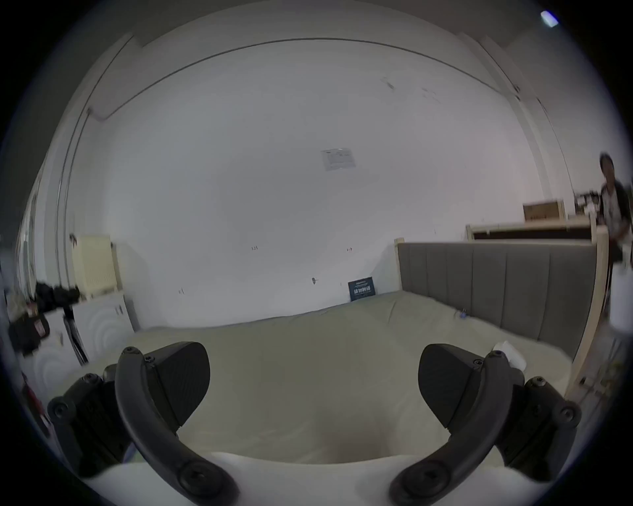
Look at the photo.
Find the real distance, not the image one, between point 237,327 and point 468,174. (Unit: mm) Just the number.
2363
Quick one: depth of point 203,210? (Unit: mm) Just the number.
1128
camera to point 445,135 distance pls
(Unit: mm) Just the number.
1297
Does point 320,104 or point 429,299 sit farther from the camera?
point 320,104
